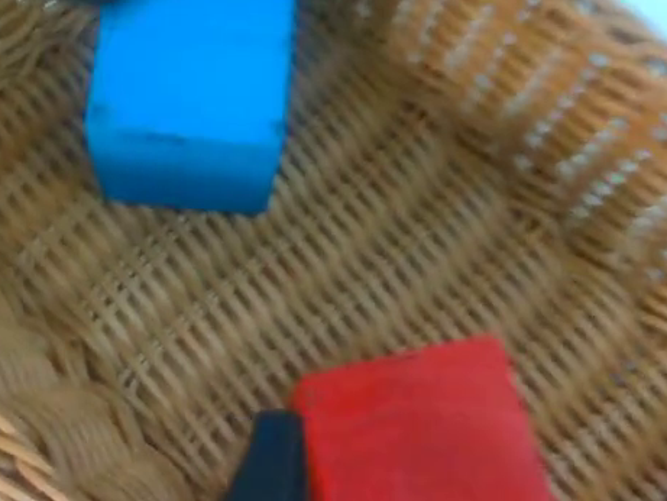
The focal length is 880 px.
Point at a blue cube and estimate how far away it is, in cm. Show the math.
Position in the image: (187, 109)
Edge pixels: (93, 79), (287, 97)
Size in the image = √((287 − 93)² + (97 − 79)²) = 195 px
True size ≈ 4.9 cm
Depth = focal length × true size ÷ size in the image = 880 × 4.9 ÷ 195 = 22.1 cm
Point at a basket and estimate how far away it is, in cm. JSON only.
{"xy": [499, 157], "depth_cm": 27.3}
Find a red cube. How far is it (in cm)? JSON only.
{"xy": [426, 468], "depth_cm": 19.5}
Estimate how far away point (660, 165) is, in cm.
23.9
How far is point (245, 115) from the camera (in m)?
0.22
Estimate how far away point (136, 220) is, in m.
0.27
